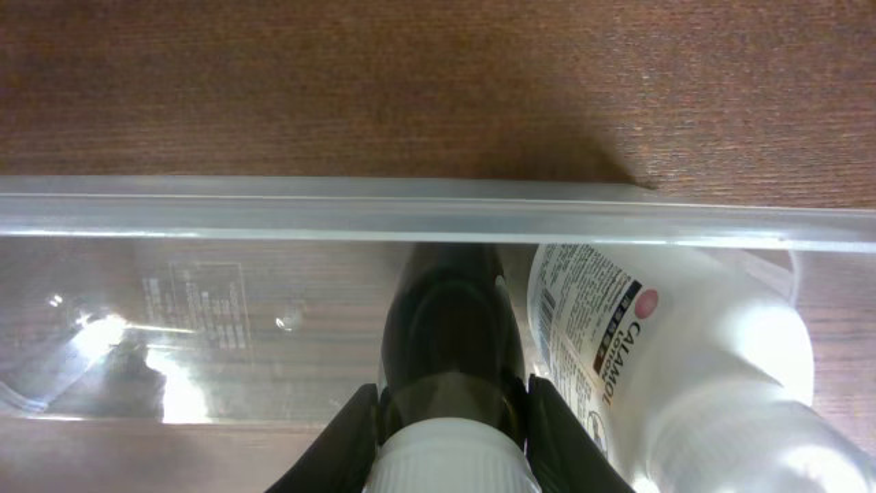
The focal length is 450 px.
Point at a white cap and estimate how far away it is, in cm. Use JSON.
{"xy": [448, 453], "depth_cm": 6.8}
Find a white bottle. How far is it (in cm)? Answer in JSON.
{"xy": [674, 344], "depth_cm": 8.2}
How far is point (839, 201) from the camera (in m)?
0.170
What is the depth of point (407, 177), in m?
0.171
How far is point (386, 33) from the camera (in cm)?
15.7
